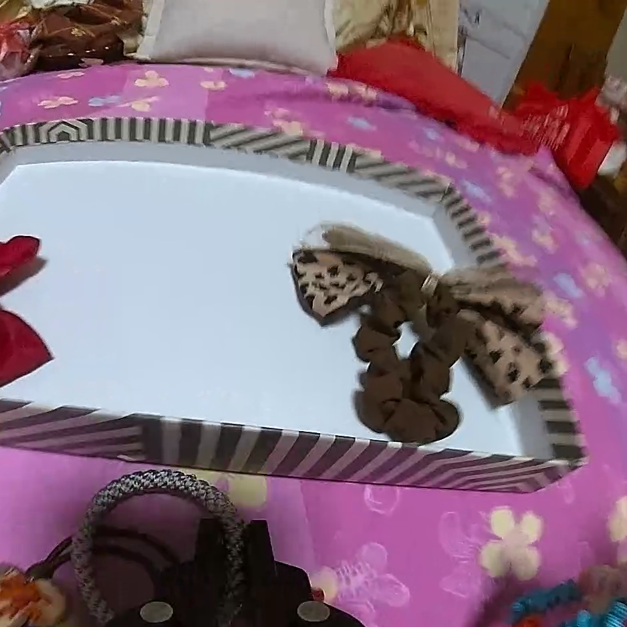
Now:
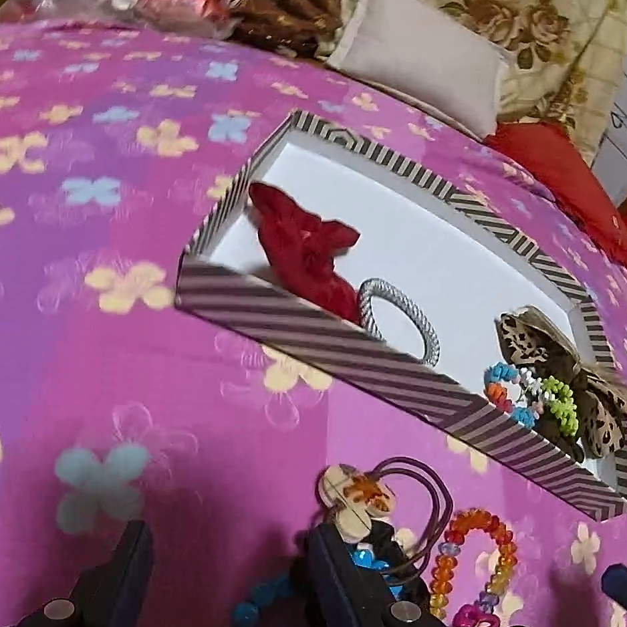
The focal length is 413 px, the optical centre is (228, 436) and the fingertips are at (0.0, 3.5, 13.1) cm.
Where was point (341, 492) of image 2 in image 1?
out of view
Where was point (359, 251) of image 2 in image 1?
[68, 256]
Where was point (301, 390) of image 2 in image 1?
out of view
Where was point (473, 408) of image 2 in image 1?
[153, 433]
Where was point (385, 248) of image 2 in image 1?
[110, 236]
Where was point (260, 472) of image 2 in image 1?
out of view
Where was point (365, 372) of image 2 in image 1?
[19, 431]
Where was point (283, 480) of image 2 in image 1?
out of view
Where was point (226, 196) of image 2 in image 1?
out of view
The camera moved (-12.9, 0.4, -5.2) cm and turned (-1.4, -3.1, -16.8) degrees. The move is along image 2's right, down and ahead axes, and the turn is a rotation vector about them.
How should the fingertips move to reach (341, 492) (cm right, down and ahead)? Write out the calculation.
In image 1: out of view, so can't triangulate
Estimated depth ≈ 16.1 cm
Right of the camera ≈ 4.6 cm
Down from the camera ≈ 2.2 cm
Offset = (right, down, depth) − fingertips = (4.6, 2.2, 16.1) − (0.0, 3.5, 13.1) = (4.6, -1.3, 3.0) cm
Between the fingers? no
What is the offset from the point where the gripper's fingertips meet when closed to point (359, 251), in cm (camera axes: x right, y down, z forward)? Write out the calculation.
In image 1: (68, 256)
Lens distortion: too large to triangulate
Estimated depth ≈ 23.9 cm
Right of the camera ≈ 8.5 cm
Down from the camera ≈ -12.0 cm
Offset = (right, down, depth) − fingertips = (8.5, -12.0, 23.9) − (0.0, 3.5, 13.1) = (8.5, -15.5, 10.8) cm
Between the fingers? no
